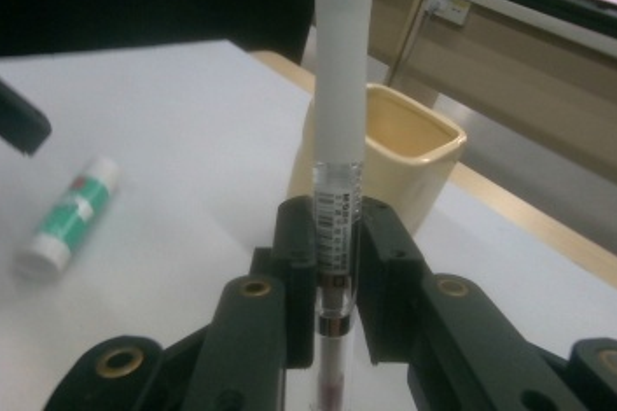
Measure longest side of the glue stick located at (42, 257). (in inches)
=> 3.7
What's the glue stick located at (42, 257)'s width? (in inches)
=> 0.9
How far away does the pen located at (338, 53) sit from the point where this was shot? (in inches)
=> 2.9
